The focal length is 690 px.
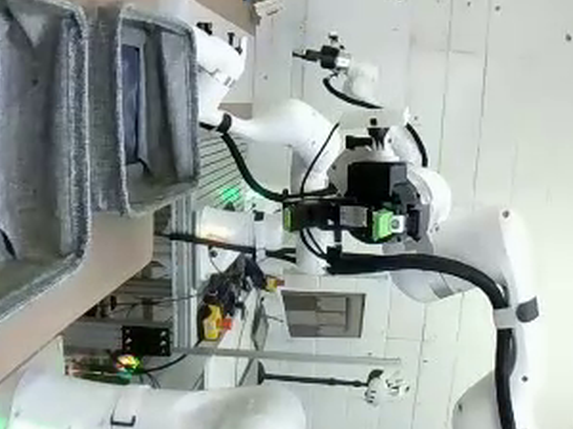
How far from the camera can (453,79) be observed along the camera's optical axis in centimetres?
307.3

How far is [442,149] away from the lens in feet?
10.174

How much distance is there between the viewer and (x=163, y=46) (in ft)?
2.766

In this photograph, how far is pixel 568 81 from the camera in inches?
121.21

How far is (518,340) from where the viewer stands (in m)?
0.765

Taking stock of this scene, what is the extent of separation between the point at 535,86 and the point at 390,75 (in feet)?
2.268

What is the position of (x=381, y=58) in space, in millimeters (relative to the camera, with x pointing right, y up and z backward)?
(424, 709, -3061)

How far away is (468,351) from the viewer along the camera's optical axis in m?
3.120

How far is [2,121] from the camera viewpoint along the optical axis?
0.574 meters

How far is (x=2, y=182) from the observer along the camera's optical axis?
1.895 ft

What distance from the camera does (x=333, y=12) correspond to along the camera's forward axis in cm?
303.7

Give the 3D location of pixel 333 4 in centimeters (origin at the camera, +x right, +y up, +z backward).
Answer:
(21.3, 94.9, -303.4)

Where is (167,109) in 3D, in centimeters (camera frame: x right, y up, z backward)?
(-15.0, 13.5, -86.7)

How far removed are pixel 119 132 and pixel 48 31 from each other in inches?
5.32
